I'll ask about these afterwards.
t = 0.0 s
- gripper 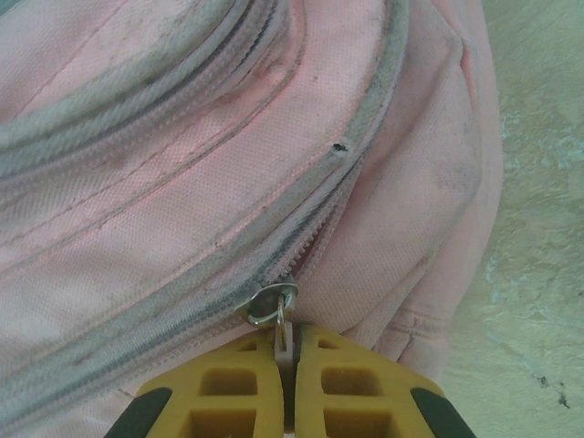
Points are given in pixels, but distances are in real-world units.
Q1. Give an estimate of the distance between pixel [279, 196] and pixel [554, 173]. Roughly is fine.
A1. Pixel [554, 173] lies at a distance from pixel [279, 196] of about 13 cm.

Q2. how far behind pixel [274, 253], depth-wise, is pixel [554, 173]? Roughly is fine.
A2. Pixel [554, 173] sits deeper in the scene than pixel [274, 253], by 6 cm.

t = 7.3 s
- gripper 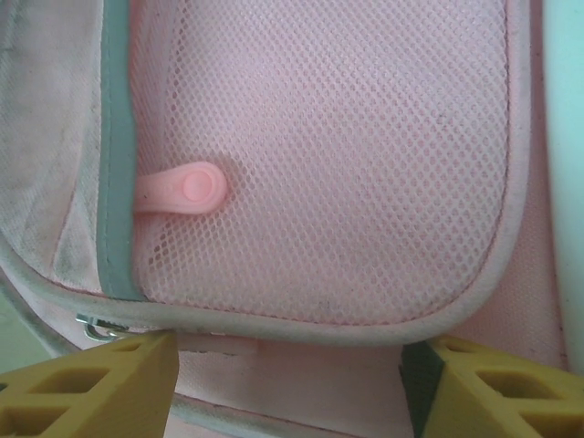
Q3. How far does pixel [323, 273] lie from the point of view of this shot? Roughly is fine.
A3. In camera coordinates, pixel [323, 273] has a depth of 9 cm.

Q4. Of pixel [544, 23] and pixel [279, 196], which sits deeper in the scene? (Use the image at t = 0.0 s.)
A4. Of pixel [544, 23] and pixel [279, 196], the more remote from the camera is pixel [544, 23].

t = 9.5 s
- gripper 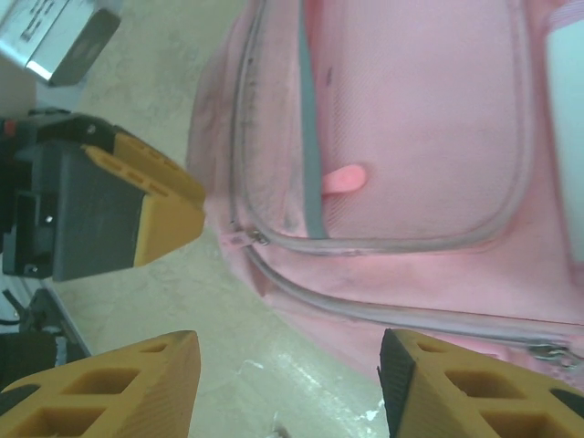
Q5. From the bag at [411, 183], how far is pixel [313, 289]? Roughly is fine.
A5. The straight-line distance between the bag at [411, 183] and pixel [313, 289] is 8 cm.

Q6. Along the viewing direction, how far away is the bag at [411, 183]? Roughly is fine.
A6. The bag at [411, 183] lies at roughly 17 cm from the camera.

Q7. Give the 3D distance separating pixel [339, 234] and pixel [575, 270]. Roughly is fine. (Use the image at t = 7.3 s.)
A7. Taking depth into account, pixel [339, 234] and pixel [575, 270] are 6 cm apart.

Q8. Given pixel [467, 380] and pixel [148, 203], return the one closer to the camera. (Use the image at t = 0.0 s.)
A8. Out of pixel [467, 380] and pixel [148, 203], closest to the camera is pixel [148, 203].

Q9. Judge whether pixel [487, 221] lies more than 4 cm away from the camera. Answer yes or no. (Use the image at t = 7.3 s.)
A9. Yes.

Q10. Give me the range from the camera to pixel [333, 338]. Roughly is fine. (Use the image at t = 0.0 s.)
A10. Pixel [333, 338] sits 8 cm from the camera.

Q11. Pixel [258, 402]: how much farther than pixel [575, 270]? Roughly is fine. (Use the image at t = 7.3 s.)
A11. Pixel [258, 402] is farther from the camera than pixel [575, 270] by 2 cm.

